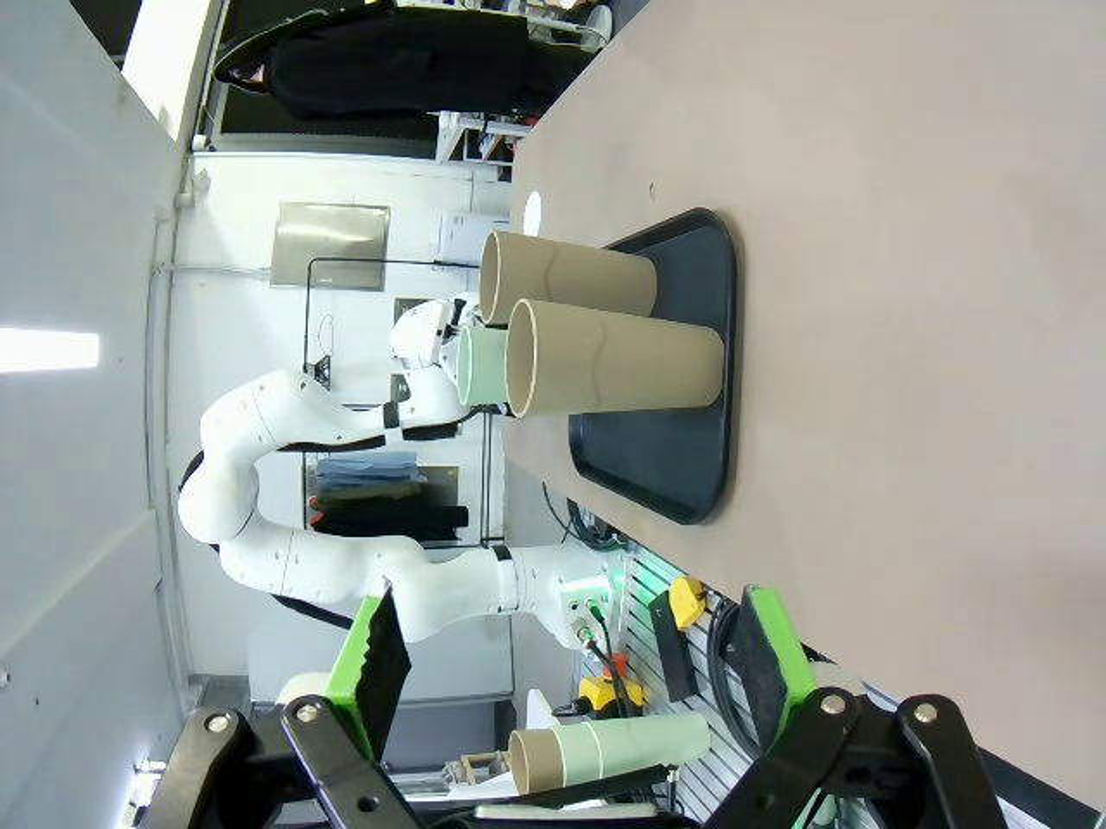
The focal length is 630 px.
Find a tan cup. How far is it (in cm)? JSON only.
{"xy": [521, 266], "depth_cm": 55.2}
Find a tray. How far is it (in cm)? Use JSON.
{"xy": [662, 458], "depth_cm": 57.6}
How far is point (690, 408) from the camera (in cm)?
52.7
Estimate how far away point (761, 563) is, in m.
0.431
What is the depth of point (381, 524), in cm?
411.4
